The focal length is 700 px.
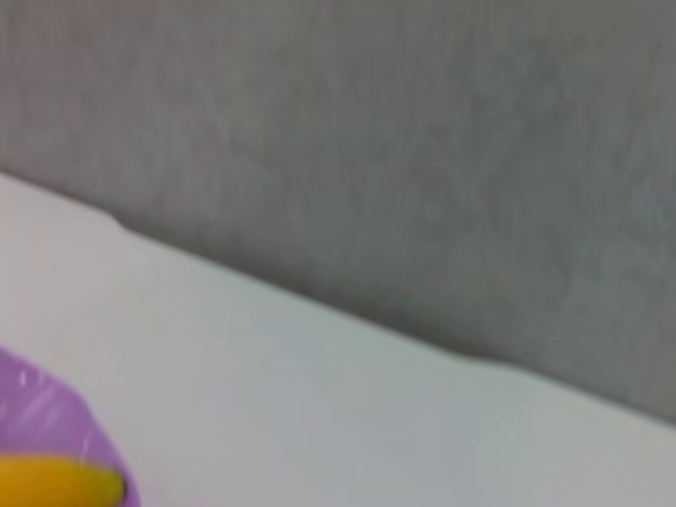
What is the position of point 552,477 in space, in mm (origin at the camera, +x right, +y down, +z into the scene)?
(128, 134, 420)

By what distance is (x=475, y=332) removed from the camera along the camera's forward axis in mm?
547

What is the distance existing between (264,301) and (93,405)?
205 mm

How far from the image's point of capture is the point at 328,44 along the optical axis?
544 millimetres

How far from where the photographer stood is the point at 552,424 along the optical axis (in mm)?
483

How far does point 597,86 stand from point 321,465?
30.1 cm

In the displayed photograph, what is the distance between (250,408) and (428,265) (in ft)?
0.65

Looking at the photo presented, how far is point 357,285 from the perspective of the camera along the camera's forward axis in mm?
582

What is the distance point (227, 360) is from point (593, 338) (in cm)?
26.1

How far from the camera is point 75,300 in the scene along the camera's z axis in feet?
1.64

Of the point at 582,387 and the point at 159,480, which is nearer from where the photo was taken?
the point at 159,480

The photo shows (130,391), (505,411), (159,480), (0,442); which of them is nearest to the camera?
(0,442)

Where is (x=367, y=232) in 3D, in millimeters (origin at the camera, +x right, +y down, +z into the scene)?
(24, -17, 563)

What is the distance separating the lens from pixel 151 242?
2.075 ft

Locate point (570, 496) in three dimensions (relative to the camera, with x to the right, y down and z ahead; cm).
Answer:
(13.4, 14.0, 40.6)

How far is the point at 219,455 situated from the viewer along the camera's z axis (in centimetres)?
36.8

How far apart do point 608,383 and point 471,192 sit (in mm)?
171

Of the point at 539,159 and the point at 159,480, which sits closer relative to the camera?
the point at 159,480

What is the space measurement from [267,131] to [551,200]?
9.30 inches

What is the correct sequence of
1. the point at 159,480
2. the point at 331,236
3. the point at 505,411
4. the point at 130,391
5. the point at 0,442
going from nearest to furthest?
the point at 0,442 < the point at 159,480 < the point at 130,391 < the point at 505,411 < the point at 331,236

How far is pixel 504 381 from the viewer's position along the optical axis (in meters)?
0.53

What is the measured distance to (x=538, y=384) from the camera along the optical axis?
20.92 inches
